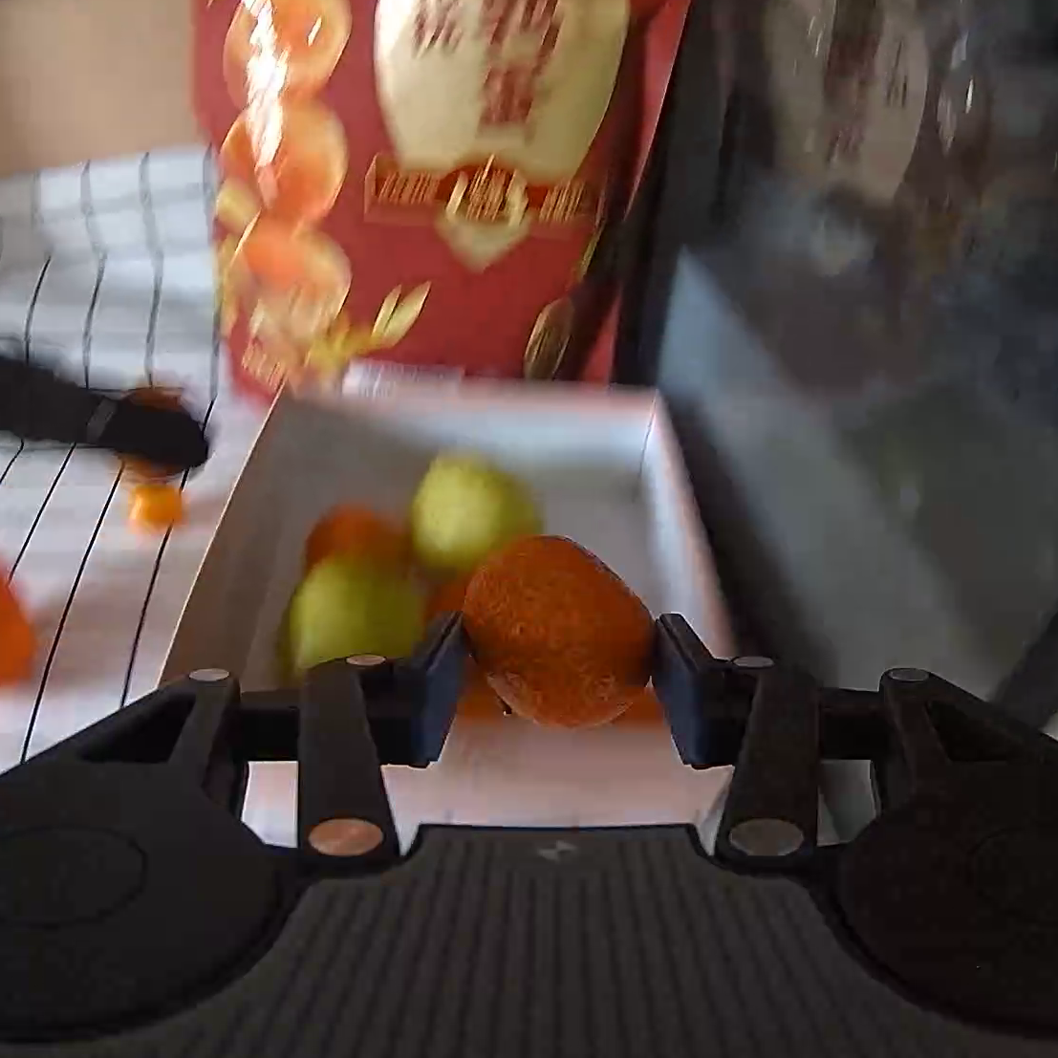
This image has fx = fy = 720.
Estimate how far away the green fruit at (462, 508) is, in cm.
32.7
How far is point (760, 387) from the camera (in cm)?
30.1
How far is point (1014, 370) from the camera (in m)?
0.182
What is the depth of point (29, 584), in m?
0.303
